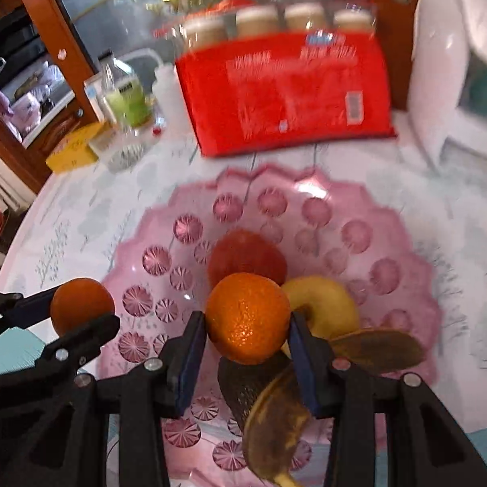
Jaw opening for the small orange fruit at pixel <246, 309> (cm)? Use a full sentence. The estimated width of the small orange fruit at pixel <246, 309> is 3.9 centimeters.
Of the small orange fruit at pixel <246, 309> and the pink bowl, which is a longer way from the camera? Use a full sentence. Comparing the pink bowl and the small orange fruit at pixel <246, 309>, the more distant object is the pink bowl.
